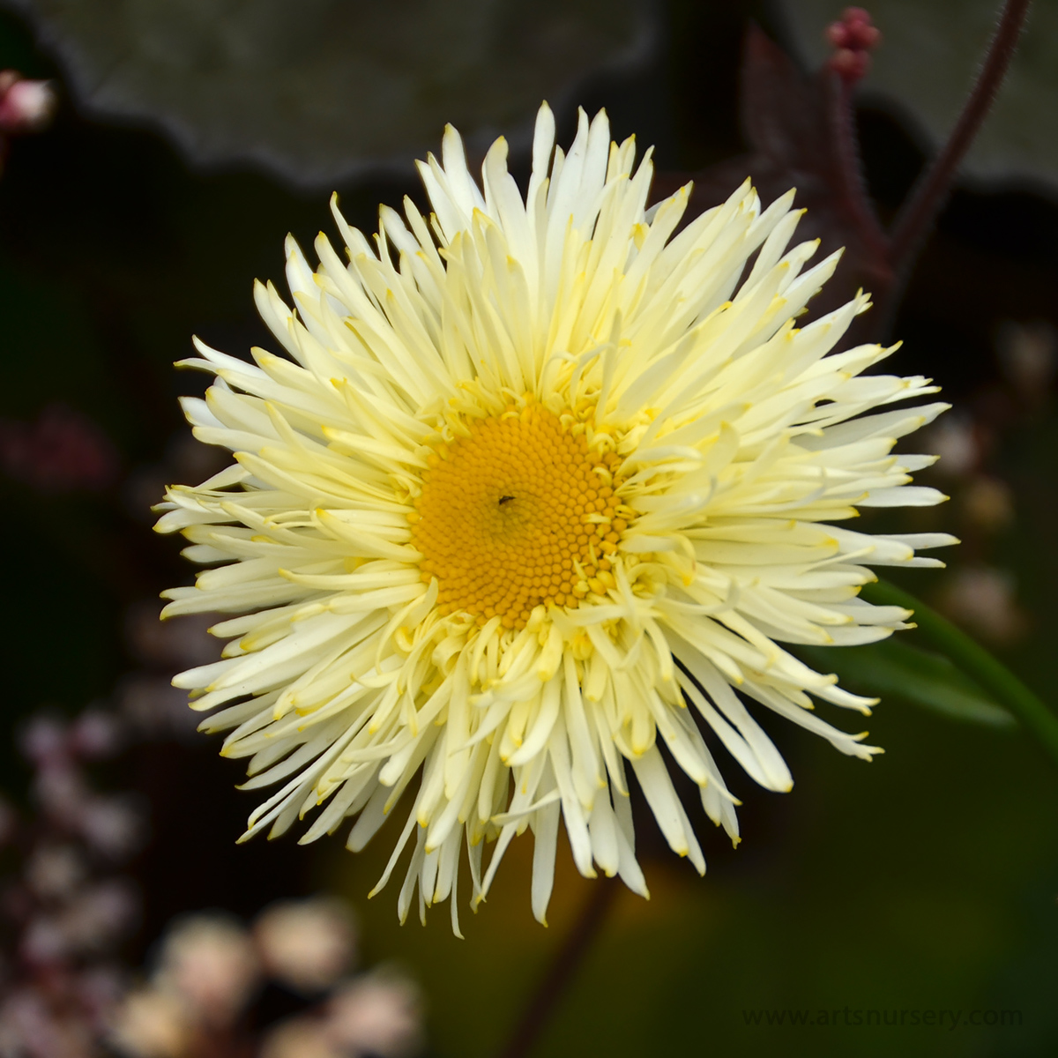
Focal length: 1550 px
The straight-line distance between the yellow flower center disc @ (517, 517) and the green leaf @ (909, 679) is 4.5 centimetres.
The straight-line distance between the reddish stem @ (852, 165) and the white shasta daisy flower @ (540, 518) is 5.6 centimetres.
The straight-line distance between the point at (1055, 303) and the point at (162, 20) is 13.6 centimetres.
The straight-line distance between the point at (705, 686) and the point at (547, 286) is 4.2 centimetres.
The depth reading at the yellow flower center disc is 15.8 centimetres.
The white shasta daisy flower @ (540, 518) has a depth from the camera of 15.6 centimetres.
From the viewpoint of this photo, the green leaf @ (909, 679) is 16.4 centimetres away.
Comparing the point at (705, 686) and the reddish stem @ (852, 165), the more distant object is the reddish stem @ (852, 165).
